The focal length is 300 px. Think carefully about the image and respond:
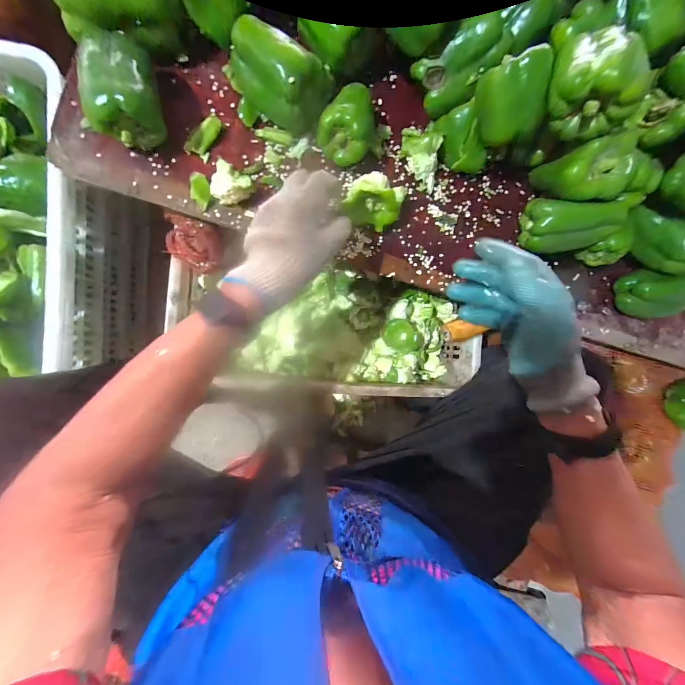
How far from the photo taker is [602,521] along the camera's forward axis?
27.8 centimetres

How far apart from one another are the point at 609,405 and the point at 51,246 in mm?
996

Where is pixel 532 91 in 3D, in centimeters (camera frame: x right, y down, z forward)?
(19.9, -26.3, 31.0)

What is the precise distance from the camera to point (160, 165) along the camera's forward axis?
1.197ft

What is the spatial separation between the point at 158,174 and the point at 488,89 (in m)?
0.40

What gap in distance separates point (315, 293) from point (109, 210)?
42.0cm

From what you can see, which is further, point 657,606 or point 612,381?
point 612,381

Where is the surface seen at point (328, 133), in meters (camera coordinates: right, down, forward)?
(-0.017, -0.252, 0.357)

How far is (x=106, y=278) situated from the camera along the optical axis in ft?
1.80

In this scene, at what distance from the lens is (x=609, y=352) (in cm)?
58.2

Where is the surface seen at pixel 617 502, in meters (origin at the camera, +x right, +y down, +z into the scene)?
(0.251, 0.146, 0.271)

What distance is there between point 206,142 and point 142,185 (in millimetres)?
95

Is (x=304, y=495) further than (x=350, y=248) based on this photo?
No

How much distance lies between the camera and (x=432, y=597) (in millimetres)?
241

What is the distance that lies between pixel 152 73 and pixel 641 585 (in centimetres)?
72.4

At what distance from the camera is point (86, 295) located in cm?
49.8

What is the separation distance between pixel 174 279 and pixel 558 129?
53.0 centimetres

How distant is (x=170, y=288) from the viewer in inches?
17.28

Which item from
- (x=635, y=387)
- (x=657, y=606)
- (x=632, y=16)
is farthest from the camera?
(x=635, y=387)

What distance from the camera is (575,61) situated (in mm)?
295

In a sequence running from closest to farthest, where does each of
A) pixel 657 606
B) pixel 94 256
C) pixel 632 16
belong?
pixel 657 606 < pixel 632 16 < pixel 94 256

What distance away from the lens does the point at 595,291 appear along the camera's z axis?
490 mm

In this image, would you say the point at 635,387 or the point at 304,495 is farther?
the point at 635,387
